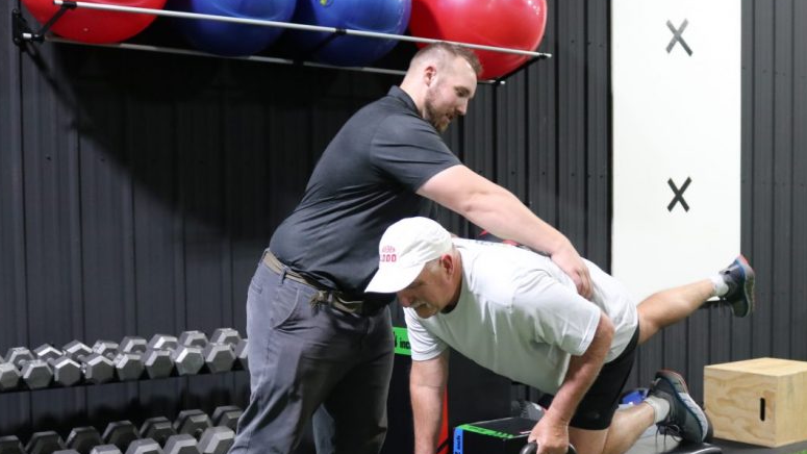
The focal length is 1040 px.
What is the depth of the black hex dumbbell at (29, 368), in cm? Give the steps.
Endpoints: (8, 363), (49, 363)
Actual span ~ 12.5 cm
Span in the image = 49 - 8 = 41 px
Distance = focal length * actual span / span in the image = 1040 * 12.5 / 41 = 317.1 cm
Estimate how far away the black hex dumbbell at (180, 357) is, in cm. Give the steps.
Endpoints: (146, 355), (204, 355)
Actual span ~ 19.2 cm
Span in the image = 204 - 146 = 58 px
Distance = focal length * actual span / span in the image = 1040 * 19.2 / 58 = 344.3 cm
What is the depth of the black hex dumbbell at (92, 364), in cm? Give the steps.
Endpoints: (63, 349), (115, 349)
Actual span ~ 16.5 cm
Span in the image = 115 - 63 = 52 px
Distance = focal length * actual span / span in the image = 1040 * 16.5 / 52 = 330.0 cm
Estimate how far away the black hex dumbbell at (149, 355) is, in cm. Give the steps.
Endpoints: (114, 360), (173, 360)
Actual span ~ 19.1 cm
Span in the image = 173 - 114 = 59 px
Distance = focal length * actual span / span in the image = 1040 * 19.1 / 59 = 336.7 cm
